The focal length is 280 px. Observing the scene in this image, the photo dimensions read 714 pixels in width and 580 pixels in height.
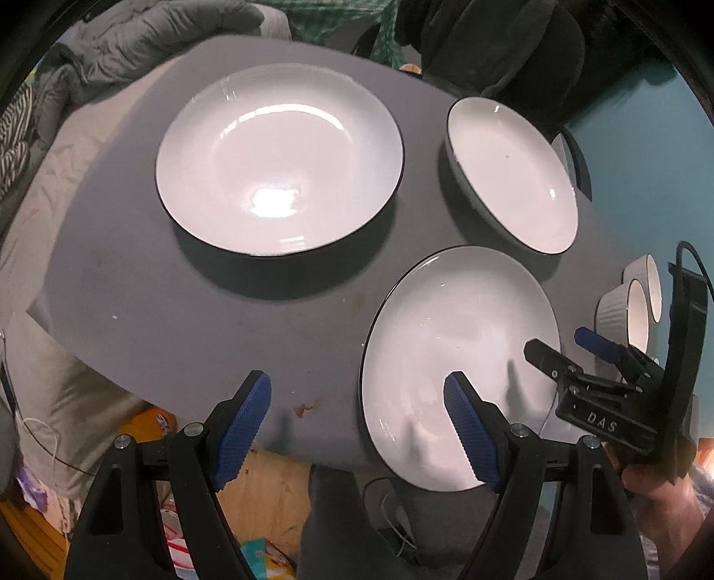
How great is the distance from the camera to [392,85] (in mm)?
215

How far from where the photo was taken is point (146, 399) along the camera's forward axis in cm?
14.3

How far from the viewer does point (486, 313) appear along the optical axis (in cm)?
18.0

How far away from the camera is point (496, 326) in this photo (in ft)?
0.60

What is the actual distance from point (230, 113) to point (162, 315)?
0.16 meters

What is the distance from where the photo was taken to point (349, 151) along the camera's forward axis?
174mm

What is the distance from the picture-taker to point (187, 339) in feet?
0.51

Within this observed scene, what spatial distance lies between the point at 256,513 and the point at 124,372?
2.782 ft

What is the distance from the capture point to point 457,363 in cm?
17.5

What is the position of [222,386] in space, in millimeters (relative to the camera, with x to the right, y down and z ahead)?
(-86, 56, 157)

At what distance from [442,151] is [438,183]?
3.9 centimetres

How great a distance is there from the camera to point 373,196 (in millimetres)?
162

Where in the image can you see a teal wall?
[646, 156]

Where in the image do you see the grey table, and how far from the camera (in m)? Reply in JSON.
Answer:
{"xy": [147, 321], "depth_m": 0.150}

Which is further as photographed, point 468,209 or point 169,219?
point 468,209

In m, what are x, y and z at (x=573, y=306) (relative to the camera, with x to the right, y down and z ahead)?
(0.234, 0.006, 0.226)

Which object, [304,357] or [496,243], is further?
[496,243]

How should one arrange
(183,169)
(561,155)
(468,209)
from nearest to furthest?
(183,169) < (468,209) < (561,155)

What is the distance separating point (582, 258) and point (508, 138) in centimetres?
16.4
